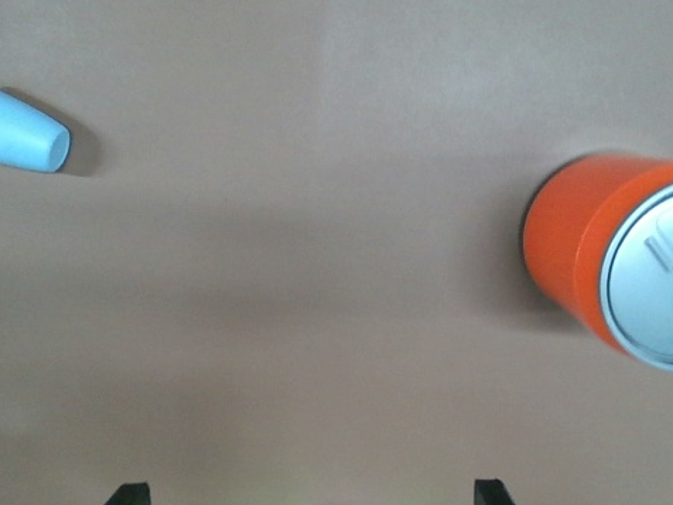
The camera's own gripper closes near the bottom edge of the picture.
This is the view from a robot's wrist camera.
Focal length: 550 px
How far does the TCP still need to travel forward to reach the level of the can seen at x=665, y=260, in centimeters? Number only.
27.6
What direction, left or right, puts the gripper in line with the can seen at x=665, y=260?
right
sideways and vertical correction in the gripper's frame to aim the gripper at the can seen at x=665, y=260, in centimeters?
right: 26.6, up: 5.1
